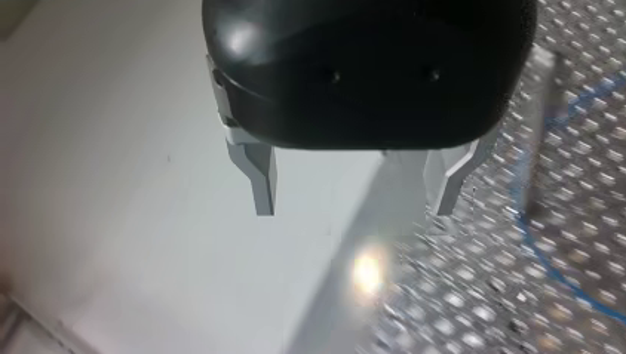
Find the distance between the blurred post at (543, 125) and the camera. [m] 0.342m
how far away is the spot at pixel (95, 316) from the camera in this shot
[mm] 1198mm
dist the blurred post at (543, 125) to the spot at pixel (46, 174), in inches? 61.5in
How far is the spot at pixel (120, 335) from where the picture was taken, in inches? 45.2in
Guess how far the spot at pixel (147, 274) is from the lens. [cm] 120.3cm
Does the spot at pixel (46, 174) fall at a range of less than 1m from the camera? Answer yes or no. no
